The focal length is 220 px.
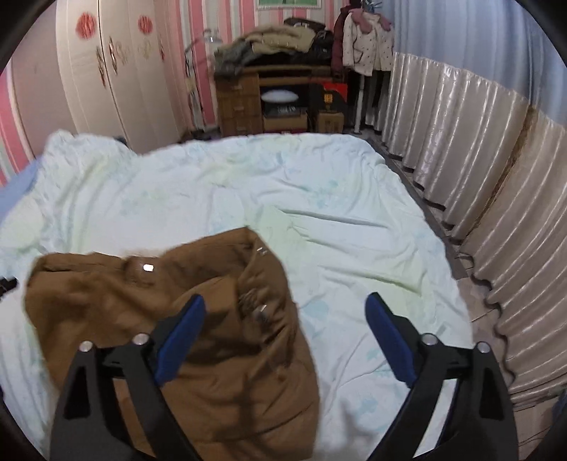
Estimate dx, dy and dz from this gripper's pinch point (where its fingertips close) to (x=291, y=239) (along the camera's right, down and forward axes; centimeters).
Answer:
(1.2, -2.4, 32.3)

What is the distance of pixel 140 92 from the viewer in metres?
1.196

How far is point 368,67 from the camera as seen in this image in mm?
1436

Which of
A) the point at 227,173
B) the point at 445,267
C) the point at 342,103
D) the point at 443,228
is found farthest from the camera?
the point at 342,103

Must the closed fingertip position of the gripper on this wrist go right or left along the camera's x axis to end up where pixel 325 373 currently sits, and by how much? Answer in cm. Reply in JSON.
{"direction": "right", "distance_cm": 6.1}

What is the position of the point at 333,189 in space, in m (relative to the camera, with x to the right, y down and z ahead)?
(0.126, -0.114, 0.550)

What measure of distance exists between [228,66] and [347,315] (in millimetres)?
1939

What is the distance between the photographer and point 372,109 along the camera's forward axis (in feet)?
6.452

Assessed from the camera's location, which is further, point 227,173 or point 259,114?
point 259,114

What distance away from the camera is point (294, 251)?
1.417ft

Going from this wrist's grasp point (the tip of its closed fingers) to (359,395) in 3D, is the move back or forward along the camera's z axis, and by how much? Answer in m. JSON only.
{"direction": "forward", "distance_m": 0.122}

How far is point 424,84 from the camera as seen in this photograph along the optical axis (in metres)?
1.053

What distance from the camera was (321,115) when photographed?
165.3cm

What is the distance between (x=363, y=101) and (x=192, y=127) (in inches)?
77.55

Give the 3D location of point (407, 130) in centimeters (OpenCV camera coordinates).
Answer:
(106.2, -89.4, 151.1)

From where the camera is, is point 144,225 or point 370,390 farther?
point 144,225

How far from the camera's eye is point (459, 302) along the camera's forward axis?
345 mm

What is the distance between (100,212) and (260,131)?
167.4 cm

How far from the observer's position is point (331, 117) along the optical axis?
168.0 centimetres

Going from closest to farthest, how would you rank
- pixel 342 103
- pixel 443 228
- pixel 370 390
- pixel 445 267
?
pixel 370 390
pixel 445 267
pixel 443 228
pixel 342 103

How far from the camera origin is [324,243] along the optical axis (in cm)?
43.9

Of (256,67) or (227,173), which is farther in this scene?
(256,67)

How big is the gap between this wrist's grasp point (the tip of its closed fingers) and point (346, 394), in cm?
26.2

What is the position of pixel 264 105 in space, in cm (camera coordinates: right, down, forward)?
(-18.9, -115.9, 171.4)

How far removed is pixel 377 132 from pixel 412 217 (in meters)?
2.104

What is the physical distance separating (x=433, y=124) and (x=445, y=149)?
22.9cm

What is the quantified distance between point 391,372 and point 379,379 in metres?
0.024
